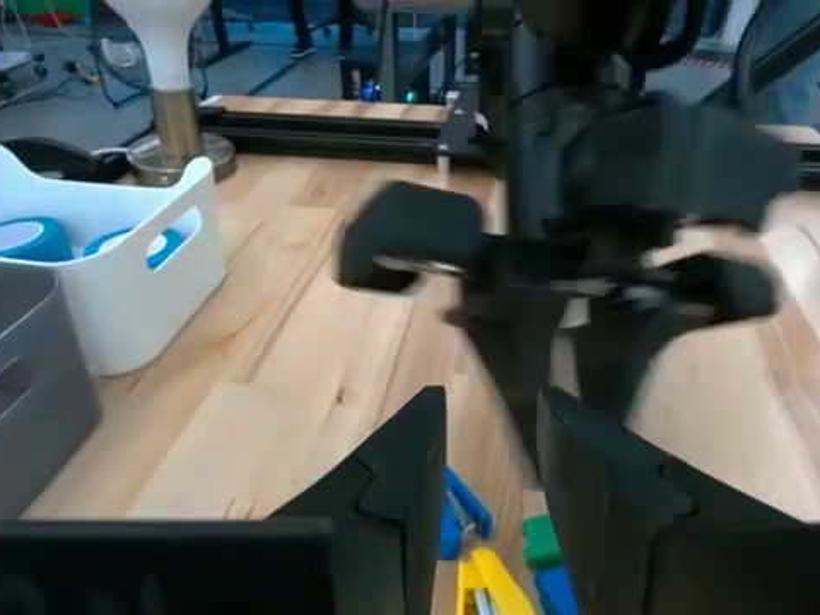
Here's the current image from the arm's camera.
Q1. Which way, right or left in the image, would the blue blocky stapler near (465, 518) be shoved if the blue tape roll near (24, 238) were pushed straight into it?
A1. right

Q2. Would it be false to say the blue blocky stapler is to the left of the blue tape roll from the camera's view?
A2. yes

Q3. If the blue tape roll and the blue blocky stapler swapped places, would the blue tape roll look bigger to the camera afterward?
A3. yes

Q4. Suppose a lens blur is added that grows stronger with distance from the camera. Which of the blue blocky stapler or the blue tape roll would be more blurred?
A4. the blue tape roll

